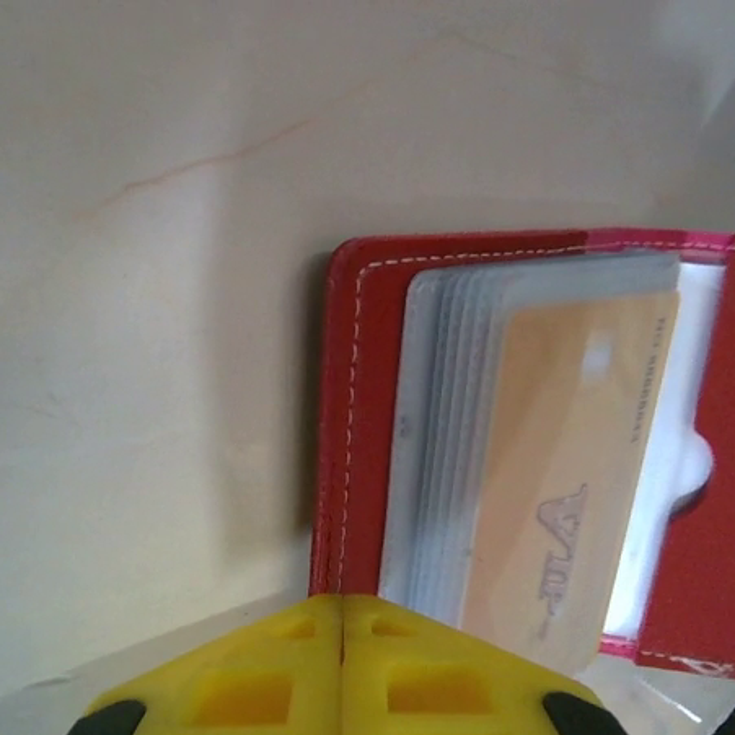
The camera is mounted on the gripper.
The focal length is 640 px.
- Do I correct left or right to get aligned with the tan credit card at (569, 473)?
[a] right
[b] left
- [a] right
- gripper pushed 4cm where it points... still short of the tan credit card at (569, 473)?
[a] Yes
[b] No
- [b] No
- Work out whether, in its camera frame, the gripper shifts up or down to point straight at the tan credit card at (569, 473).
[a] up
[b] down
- [a] up
